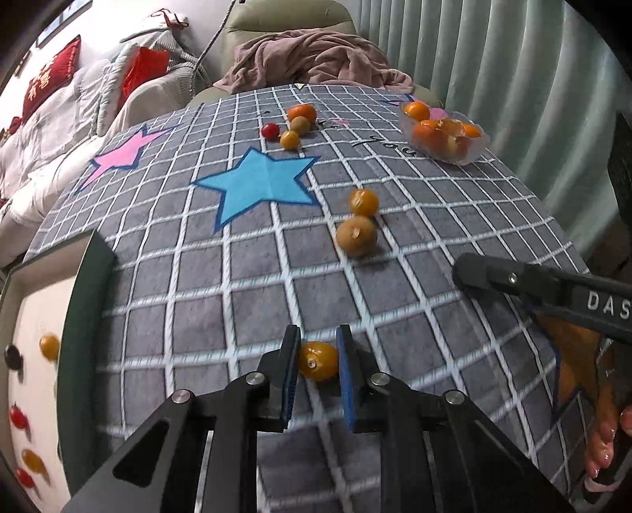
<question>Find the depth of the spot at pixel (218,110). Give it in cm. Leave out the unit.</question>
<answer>35.6</answer>
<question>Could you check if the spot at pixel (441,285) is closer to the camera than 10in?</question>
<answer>yes</answer>
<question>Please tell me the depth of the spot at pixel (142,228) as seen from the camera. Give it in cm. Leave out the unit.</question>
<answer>17.5</answer>
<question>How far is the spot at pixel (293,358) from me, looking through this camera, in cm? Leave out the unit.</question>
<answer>9.3</answer>
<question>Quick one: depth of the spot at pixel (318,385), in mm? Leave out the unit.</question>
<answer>112</answer>
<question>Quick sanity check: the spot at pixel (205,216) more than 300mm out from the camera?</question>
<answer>no</answer>
